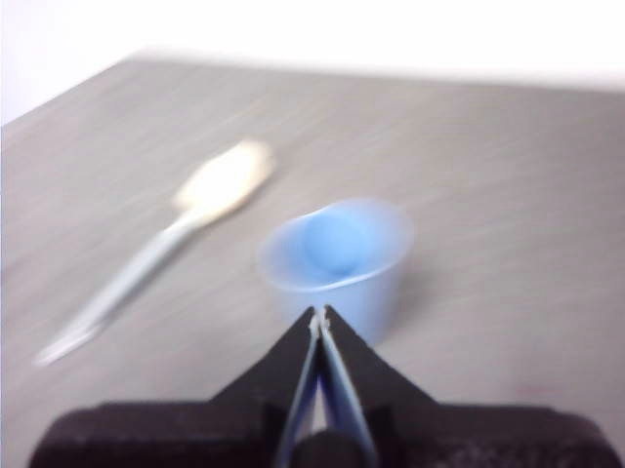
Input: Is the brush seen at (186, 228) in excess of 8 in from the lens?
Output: yes
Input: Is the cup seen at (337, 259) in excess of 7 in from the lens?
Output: yes
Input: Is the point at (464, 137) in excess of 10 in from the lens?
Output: yes
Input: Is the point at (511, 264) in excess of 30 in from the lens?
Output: no
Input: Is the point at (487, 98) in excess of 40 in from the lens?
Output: no
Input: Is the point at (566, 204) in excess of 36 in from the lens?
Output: no
